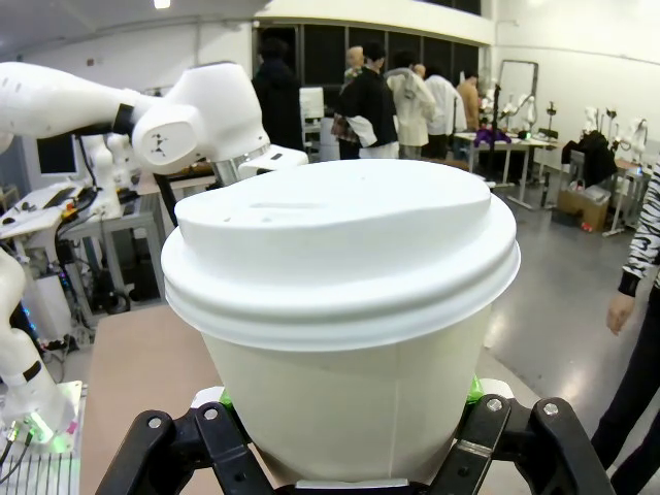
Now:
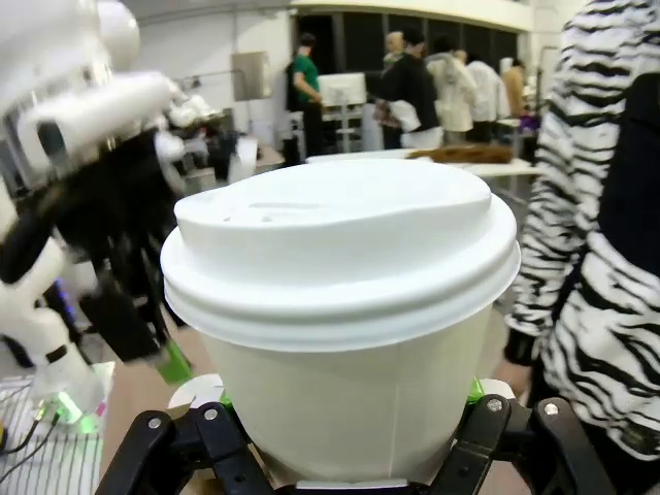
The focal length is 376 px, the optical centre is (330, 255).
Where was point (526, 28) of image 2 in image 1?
[487, 41]
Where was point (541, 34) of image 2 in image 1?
[502, 47]
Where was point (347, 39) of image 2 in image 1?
[307, 52]
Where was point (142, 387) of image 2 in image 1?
[113, 406]
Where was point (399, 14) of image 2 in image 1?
[360, 27]
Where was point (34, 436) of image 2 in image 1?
[8, 457]
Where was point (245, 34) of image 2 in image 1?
[208, 46]
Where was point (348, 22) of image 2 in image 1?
[308, 35]
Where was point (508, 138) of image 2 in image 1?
[464, 152]
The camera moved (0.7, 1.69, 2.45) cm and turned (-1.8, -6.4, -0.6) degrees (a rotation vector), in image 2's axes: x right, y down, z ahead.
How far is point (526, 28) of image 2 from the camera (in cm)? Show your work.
Same point in image 1: (487, 41)
Lens distortion: too large to triangulate
Depth ≈ 600.9 cm
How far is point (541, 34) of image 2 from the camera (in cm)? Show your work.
Same point in image 1: (502, 47)
Lens distortion: too large to triangulate
Depth ≈ 560.8 cm
